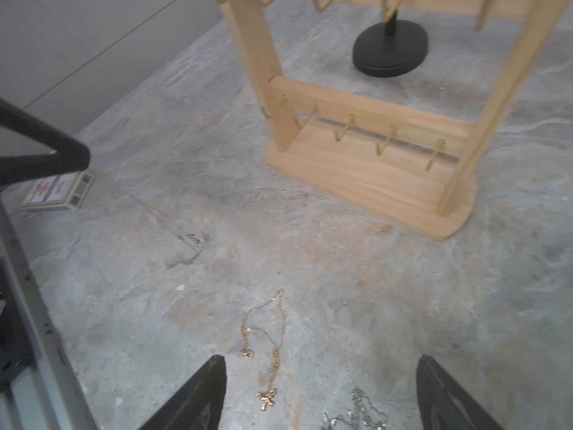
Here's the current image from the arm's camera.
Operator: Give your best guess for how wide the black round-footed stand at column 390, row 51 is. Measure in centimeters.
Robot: 12.3 cm.
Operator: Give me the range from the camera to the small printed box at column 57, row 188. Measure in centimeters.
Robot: 37.5 cm.
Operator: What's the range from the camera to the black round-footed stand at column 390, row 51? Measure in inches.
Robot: 14.7 in.
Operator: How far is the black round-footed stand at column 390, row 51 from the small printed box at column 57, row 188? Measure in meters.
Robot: 0.557 m.
